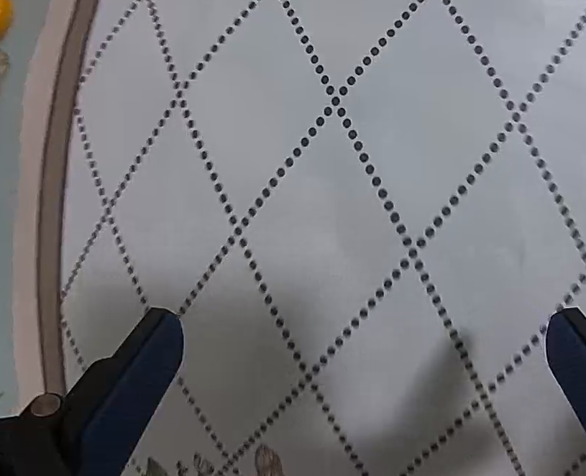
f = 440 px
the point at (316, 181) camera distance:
6.3 inches
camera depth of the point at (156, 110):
7.1 inches
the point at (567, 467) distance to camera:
5.4 inches
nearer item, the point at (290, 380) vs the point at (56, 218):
the point at (290, 380)
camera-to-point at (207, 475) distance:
7.3 inches
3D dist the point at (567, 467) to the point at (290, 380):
4.8 inches
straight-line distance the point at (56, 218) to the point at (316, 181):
5.3 inches
